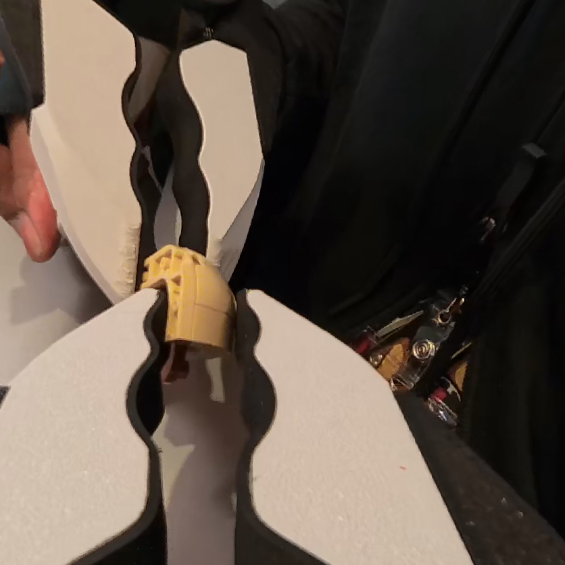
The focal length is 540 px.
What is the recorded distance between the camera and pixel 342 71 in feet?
1.01

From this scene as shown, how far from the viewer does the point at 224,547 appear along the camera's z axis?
0.17 m

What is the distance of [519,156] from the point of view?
203 millimetres

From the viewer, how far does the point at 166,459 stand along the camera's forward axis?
18.4 centimetres

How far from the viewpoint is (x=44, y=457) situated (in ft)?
0.24

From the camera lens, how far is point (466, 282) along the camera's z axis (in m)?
0.22

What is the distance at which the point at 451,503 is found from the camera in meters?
0.07

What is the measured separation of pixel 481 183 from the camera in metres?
0.22
